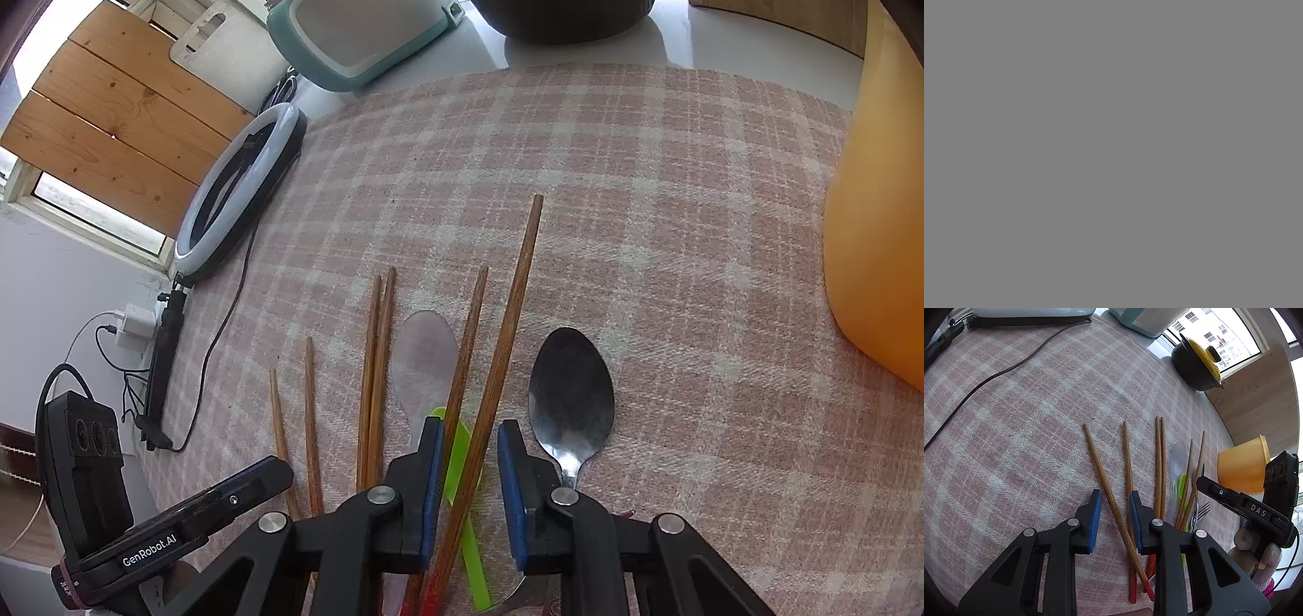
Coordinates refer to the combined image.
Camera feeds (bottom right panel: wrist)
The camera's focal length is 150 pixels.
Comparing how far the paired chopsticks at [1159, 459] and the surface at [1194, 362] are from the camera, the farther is the surface at [1194, 362].
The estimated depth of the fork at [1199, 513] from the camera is 8.0 inches.
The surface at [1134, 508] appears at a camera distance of 3.7 inches.
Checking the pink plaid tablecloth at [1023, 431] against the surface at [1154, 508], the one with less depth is the pink plaid tablecloth at [1023, 431].
